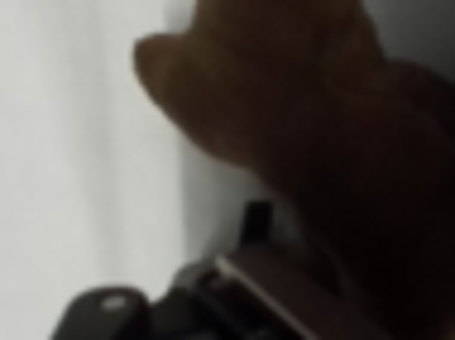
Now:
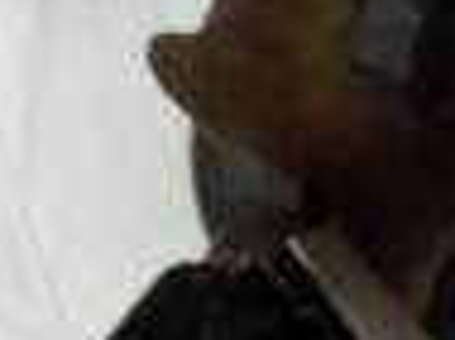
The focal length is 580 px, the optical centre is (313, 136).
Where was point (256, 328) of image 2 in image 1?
on the gripper
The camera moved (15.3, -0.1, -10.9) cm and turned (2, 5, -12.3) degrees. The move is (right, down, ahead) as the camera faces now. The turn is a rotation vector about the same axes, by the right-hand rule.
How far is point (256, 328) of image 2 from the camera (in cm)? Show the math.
Same point in image 1: it moves with the camera, so can't triangulate
Depth by eye ≈ 9.9 cm
